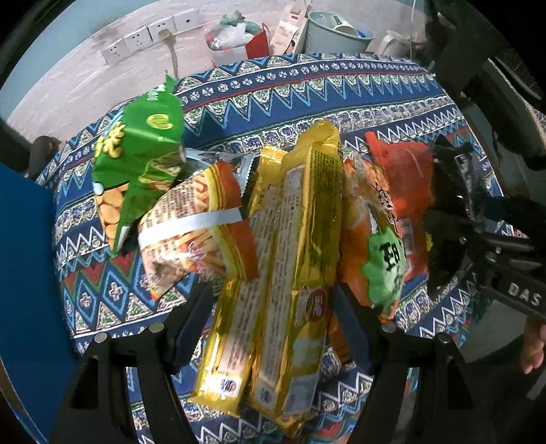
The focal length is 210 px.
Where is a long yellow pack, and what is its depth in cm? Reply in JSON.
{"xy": [290, 346], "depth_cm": 9.7}
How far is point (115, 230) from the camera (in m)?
0.122
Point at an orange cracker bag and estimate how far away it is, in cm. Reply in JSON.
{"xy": [196, 229], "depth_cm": 11.9}
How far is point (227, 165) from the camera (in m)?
0.146
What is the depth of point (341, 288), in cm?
10.1
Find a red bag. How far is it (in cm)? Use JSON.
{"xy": [406, 162], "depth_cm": 16.8}
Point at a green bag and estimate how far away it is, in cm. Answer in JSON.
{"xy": [139, 162], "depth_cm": 10.6}
